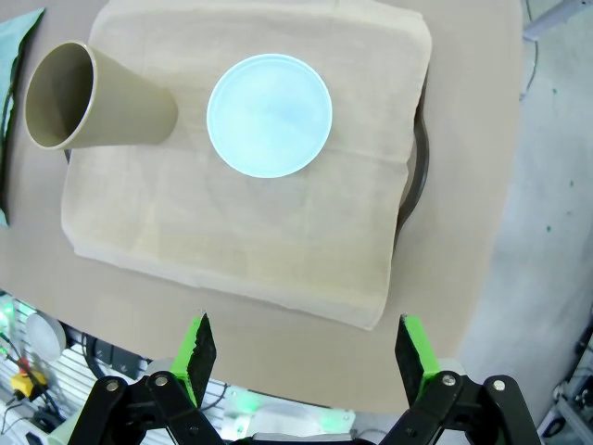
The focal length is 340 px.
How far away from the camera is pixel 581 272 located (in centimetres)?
120.6

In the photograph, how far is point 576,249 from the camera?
119.3cm

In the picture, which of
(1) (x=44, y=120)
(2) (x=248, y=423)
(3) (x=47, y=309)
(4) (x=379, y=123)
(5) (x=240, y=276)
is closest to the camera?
(1) (x=44, y=120)

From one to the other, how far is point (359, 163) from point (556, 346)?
170.8cm

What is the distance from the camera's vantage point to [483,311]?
1.291 meters

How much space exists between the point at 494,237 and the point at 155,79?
1.423 ft

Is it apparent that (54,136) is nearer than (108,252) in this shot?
Yes

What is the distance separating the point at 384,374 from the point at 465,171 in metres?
0.259

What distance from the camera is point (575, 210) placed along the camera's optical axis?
1.163 metres

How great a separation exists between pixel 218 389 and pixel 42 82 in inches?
22.57

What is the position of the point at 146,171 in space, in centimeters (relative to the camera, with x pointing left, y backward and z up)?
(17.5, -36.2, 6.7)

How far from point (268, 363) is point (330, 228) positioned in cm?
18.7

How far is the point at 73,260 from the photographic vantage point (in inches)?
15.80

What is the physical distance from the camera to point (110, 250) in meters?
0.376

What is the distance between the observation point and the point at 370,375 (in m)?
0.387

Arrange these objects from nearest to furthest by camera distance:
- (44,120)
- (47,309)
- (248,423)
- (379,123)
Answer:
(44,120), (379,123), (47,309), (248,423)

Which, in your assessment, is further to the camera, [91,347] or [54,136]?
[91,347]

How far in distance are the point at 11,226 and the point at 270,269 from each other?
441 mm

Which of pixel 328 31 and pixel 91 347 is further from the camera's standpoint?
pixel 91 347

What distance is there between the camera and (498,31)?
298 mm

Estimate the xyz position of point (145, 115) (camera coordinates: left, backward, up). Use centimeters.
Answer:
(13.9, -27.4, 10.4)

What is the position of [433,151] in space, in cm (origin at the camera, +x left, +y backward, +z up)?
(-14.5, -33.4, 8.3)

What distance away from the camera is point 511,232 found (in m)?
1.219
